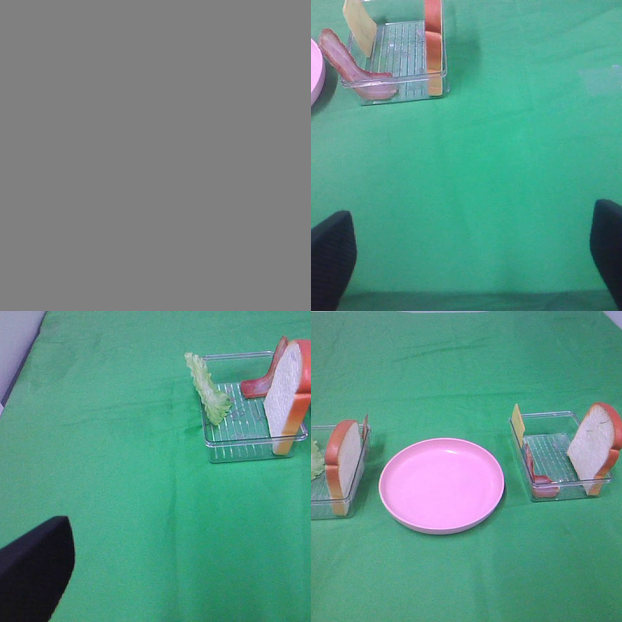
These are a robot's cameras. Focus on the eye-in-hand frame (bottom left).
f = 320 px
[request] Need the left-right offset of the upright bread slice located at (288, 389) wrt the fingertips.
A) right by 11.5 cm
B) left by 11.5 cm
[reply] A
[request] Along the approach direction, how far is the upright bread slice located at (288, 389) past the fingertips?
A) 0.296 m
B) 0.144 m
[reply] A
